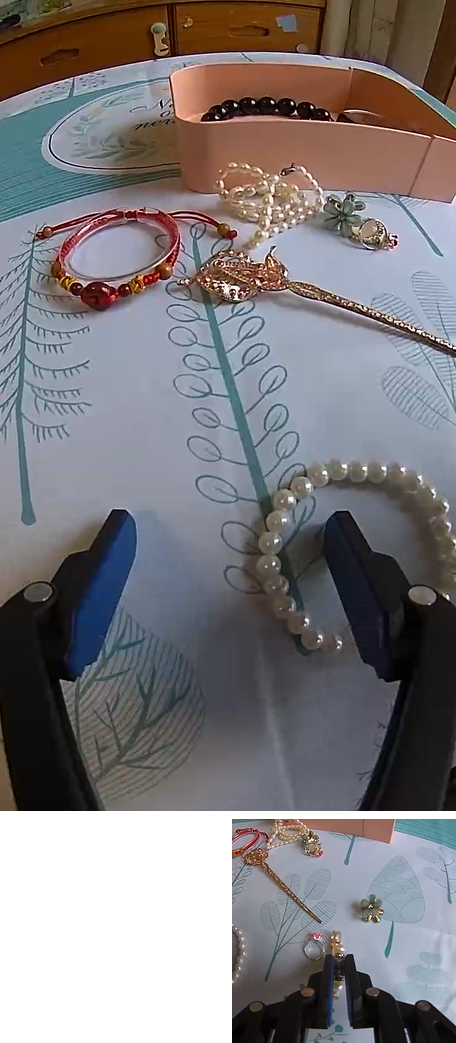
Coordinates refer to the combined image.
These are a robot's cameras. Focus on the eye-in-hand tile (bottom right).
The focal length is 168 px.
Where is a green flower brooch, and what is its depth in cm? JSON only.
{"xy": [371, 910], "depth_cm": 14.1}
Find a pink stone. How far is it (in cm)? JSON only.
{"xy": [314, 949], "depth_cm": 13.7}
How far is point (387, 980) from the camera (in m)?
0.122
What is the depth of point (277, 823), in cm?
19.5
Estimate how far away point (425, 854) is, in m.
0.181
